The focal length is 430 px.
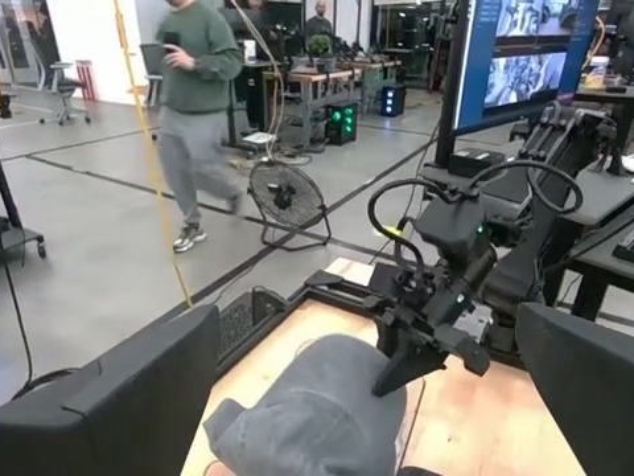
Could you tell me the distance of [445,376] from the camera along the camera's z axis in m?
0.67

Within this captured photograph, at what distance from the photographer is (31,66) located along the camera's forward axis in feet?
18.99

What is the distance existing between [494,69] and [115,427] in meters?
1.20

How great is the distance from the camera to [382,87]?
584.0 centimetres

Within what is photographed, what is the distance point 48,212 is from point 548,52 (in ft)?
11.74

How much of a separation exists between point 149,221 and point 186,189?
0.76 meters

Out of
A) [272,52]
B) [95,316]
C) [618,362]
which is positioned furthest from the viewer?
[272,52]

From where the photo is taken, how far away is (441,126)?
1071 mm

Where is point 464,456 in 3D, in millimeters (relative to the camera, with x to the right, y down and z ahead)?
(191, 283, 544)

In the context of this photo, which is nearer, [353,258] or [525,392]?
[525,392]

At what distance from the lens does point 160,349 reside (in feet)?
0.26

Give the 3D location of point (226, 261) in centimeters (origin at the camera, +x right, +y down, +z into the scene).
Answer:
(-58.9, 15.1, 280.2)

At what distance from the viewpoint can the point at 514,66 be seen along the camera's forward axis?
112.9cm

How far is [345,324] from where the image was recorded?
0.79m

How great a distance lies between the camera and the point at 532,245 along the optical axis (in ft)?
2.10

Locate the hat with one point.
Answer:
(321,410)

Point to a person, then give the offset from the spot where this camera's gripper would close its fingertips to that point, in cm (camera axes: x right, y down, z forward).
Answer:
(196, 91), offset (-68.6, -83.5, 228.9)

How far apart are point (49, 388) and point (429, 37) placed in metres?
6.32

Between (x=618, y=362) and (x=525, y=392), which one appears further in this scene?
(x=525, y=392)
